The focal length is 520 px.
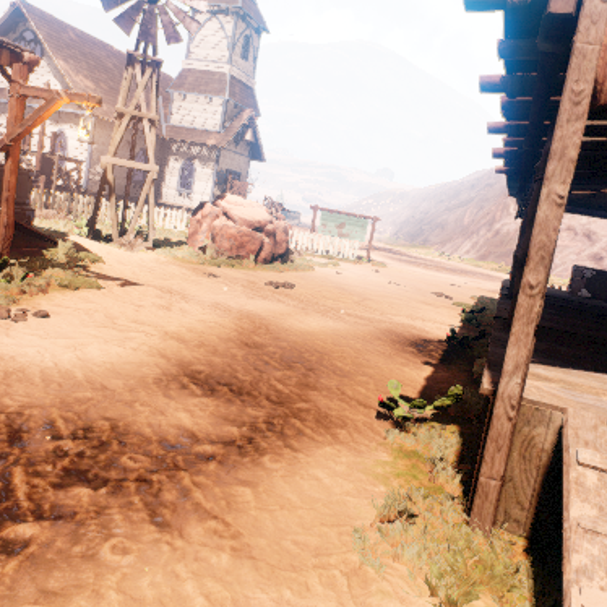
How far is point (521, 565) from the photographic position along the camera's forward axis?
304 centimetres

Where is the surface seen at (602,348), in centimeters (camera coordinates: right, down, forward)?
(356, 52, 581)

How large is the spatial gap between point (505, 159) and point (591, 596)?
28.1ft

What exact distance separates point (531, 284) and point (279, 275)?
12279 mm

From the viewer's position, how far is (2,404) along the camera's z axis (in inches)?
177

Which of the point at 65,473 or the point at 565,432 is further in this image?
the point at 65,473

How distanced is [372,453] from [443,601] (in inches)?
67.9

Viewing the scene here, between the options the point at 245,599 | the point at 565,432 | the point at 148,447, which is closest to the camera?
the point at 245,599

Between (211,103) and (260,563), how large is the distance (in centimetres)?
3348

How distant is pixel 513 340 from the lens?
3.21 meters

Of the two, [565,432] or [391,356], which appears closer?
[565,432]

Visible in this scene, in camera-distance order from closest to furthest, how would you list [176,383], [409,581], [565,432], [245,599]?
[245,599] → [409,581] → [565,432] → [176,383]

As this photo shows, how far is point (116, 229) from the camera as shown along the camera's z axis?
14998 mm

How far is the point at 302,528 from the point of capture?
3338mm

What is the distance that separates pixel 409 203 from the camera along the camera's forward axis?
7517 centimetres

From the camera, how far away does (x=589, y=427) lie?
10.3 feet

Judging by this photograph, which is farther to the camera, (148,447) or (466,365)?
(466,365)

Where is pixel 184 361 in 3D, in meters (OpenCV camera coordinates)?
(-1.33, 0.65, 6.23)

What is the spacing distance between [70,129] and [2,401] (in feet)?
94.7

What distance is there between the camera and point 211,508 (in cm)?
342

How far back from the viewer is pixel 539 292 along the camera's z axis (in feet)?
10.3

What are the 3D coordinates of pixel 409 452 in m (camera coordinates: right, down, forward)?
(0.97, 1.30, 4.58)

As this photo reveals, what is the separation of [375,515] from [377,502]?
0.26 feet
